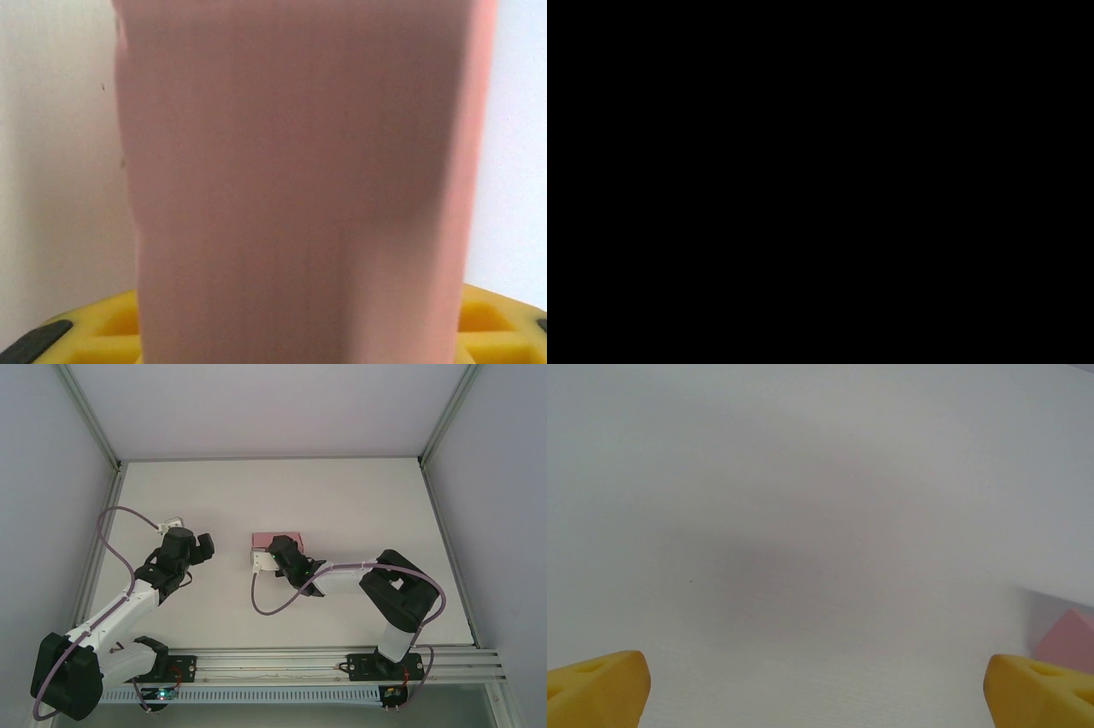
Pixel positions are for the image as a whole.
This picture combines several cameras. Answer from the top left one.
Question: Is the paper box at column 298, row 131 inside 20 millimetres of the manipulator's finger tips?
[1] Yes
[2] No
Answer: 2

